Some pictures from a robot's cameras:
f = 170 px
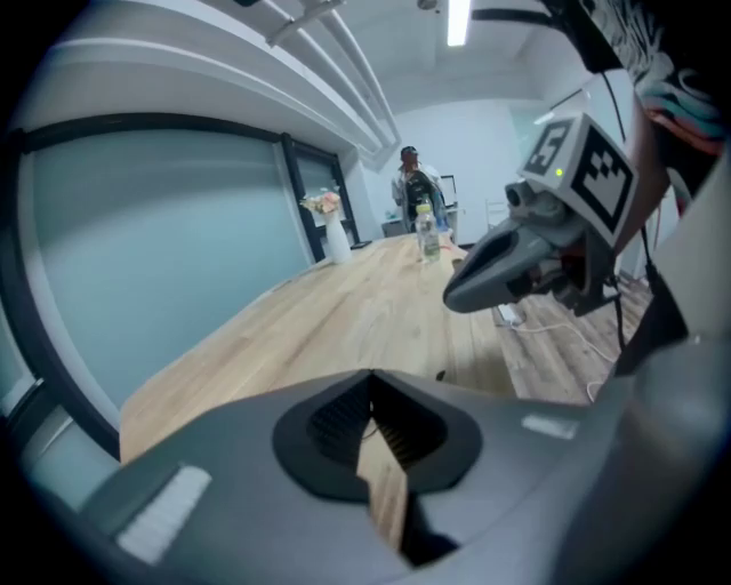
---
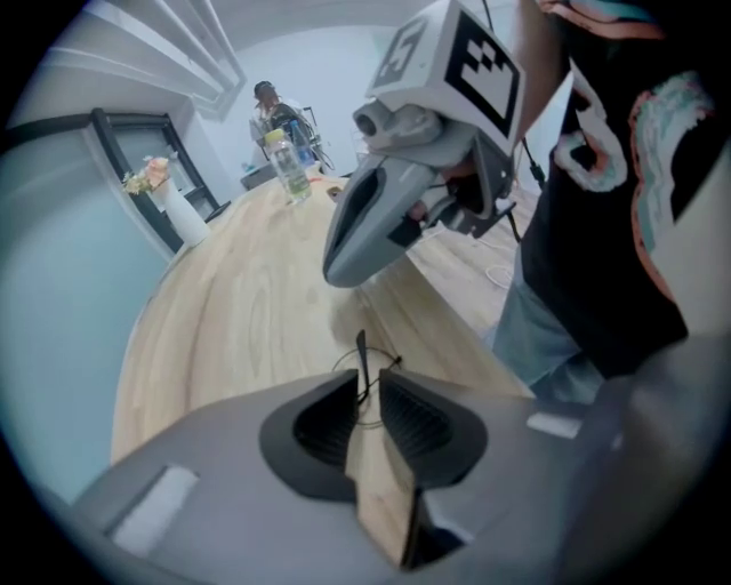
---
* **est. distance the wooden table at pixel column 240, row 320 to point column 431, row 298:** 9.5 inches.
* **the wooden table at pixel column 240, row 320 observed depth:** 8.0 inches.
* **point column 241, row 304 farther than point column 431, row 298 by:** 2.5 inches.
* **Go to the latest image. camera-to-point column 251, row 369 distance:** 6.1 inches.
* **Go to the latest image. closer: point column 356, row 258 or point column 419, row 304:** Point column 356, row 258.
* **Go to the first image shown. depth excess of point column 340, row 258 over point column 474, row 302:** 25.5 inches.
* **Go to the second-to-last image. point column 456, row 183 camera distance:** 101.9 inches.
